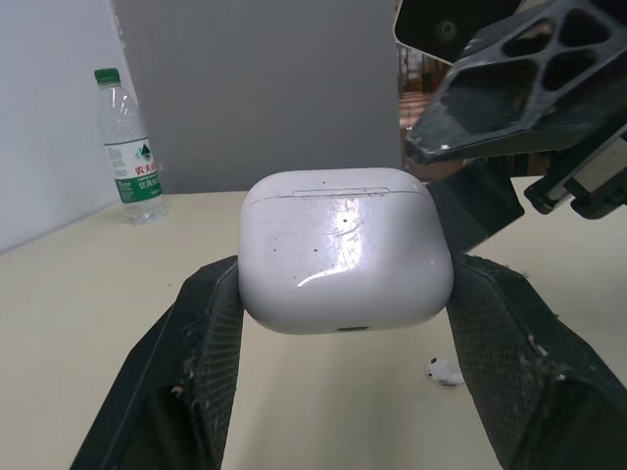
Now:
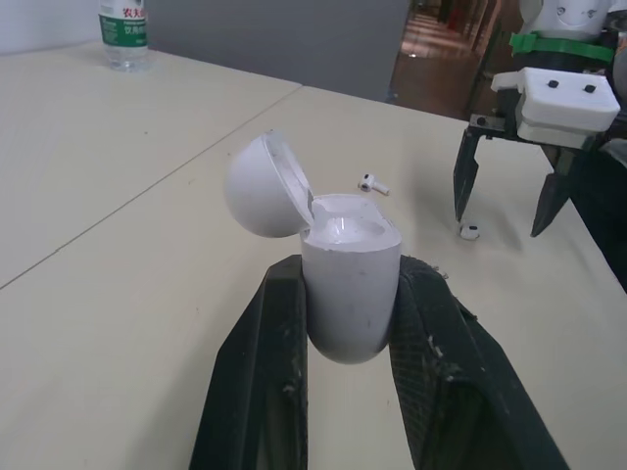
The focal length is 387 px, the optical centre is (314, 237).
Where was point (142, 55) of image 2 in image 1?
[159, 203]
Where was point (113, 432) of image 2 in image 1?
out of view
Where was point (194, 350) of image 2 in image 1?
out of view
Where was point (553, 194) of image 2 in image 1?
out of view
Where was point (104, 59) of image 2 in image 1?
[125, 216]
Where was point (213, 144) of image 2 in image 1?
hidden
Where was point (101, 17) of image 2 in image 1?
[117, 180]
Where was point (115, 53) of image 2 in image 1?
[134, 209]
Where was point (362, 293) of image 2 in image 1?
moved
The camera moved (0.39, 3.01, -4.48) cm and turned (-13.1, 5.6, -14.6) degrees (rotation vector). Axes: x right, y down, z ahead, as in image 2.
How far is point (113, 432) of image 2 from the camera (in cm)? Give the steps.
In image 1: out of view, so can't triangulate
Depth by eye ≈ 16.7 cm
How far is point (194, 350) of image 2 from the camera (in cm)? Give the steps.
In image 1: out of view, so can't triangulate
Depth by eye ≈ 20.6 cm
